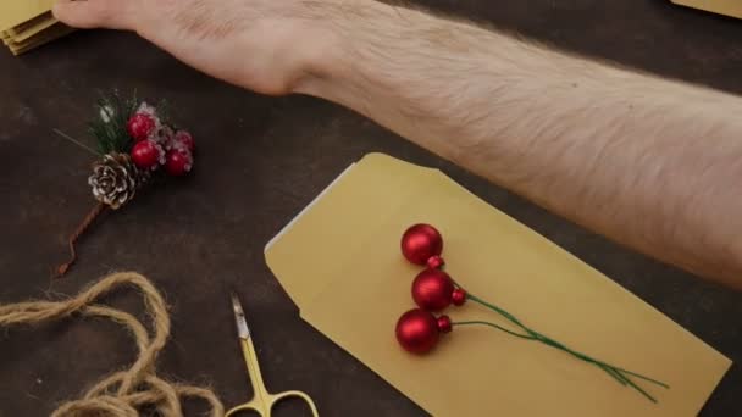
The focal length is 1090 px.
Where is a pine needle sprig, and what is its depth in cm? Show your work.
Position in the image: (114, 122)
Opposite edges: (108, 153), (117, 92)
Size in pixels = √((117 − 108)² + (153 − 92)²) = 62 px
True size ≈ 3.7 cm
Distance from the camera = focal length × true size / size in pixels = 1090 × 3.7 / 62 = 65.0 cm
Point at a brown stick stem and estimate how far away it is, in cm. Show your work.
Position in the image: (77, 235)
Opposite edges: (56, 277), (99, 203)
Size in pixels = √((99 − 56)² + (277 − 203)²) = 86 px
True size ≈ 4.9 cm
Distance from the camera = focal length × true size / size in pixels = 1090 × 4.9 / 86 = 62.1 cm
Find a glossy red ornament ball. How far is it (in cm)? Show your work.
Position in the image: (420, 331)
Opposite edges: (397, 337), (449, 322)
Size in pixels = √((449 − 397)² + (337 − 322)²) = 54 px
True size ≈ 2.9 cm
Distance from the camera = focal length × true size / size in pixels = 1090 × 2.9 / 54 = 58.5 cm
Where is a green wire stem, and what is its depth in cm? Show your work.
Position in the image: (557, 345)
Opposite edges: (457, 284), (669, 387)
Size in pixels = √((669 − 457)² + (387 − 284)²) = 236 px
True size ≈ 12.6 cm
Distance from the camera = focal length × true size / size in pixels = 1090 × 12.6 / 236 = 58.2 cm
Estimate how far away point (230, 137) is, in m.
0.675
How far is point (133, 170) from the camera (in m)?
0.635
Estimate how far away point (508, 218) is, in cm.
63.7
